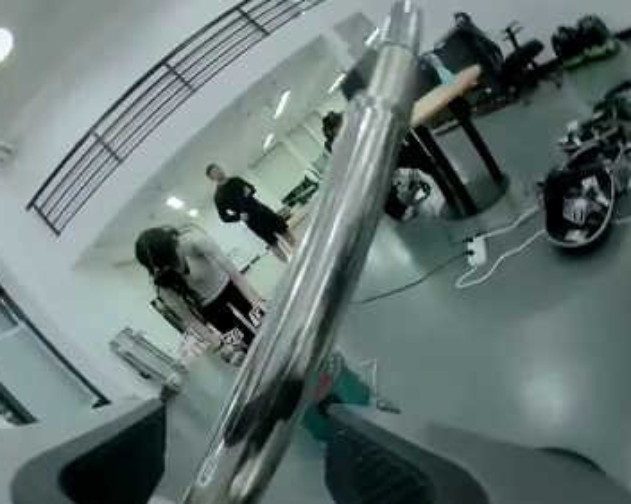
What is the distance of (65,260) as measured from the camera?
2.922m

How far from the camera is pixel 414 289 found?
1.656 meters

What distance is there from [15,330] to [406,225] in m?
4.157

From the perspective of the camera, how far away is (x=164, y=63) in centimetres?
323.5

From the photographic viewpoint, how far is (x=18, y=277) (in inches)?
74.42

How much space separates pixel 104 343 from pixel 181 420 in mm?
1478

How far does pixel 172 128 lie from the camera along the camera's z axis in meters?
3.326

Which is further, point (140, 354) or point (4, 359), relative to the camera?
point (140, 354)

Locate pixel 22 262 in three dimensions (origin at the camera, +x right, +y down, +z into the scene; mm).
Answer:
(-3452, 53, 2056)

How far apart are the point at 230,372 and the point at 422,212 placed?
235.9 cm

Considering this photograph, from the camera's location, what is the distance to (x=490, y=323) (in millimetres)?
1088

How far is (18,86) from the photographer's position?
2176 mm

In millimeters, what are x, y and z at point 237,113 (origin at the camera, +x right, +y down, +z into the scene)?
(-1159, -2262, 4052)

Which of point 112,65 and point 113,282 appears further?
point 113,282

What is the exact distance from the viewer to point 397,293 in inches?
69.14

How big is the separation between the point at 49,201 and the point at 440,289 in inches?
196.39

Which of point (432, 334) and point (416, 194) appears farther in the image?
point (416, 194)

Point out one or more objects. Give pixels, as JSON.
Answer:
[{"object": "wand", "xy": [319, 295]}]
